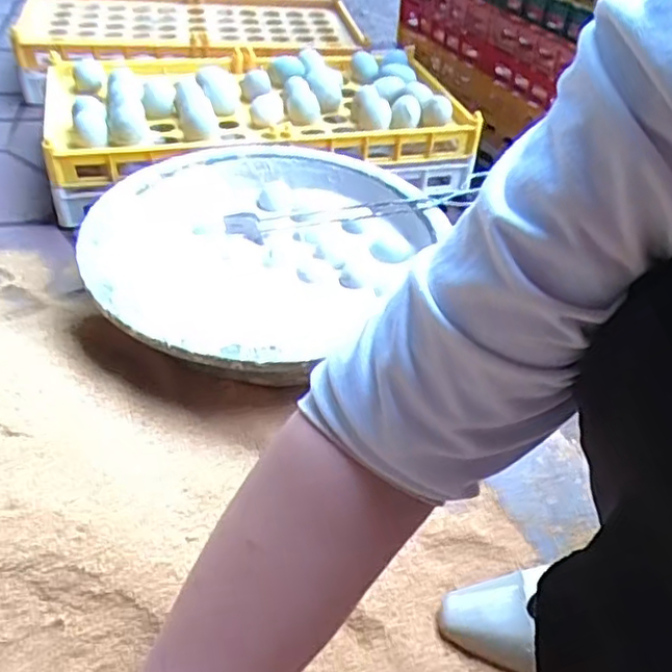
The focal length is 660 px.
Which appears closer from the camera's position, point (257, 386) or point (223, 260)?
point (257, 386)

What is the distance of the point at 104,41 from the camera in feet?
3.717

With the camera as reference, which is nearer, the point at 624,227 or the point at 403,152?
the point at 624,227

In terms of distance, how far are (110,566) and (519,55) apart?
47.78 inches

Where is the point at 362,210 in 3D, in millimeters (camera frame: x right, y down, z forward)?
(32, -149, 789)

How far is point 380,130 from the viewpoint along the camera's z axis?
0.956m

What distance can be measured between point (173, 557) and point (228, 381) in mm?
211

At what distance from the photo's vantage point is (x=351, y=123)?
1.011 meters

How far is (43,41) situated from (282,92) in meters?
0.400

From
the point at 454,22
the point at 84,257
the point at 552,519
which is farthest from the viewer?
the point at 454,22

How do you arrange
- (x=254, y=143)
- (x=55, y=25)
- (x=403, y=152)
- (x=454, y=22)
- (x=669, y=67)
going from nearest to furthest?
(x=669, y=67) < (x=254, y=143) < (x=403, y=152) < (x=55, y=25) < (x=454, y=22)

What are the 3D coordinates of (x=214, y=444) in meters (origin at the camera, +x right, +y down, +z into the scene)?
(-0.108, 0.097, 0.591)

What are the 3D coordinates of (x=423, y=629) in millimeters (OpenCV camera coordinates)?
(65, 216, 489)

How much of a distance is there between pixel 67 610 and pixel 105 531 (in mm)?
54

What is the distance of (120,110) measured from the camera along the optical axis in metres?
0.837

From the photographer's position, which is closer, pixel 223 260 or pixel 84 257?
pixel 84 257

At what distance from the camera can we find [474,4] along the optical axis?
1.403m

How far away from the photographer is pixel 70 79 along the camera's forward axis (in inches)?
38.08

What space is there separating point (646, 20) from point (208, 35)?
1.109m

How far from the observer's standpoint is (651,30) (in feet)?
0.628

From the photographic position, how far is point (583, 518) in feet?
1.917

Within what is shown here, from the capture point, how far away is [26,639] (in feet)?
1.361

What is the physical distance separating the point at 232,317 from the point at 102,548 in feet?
1.020
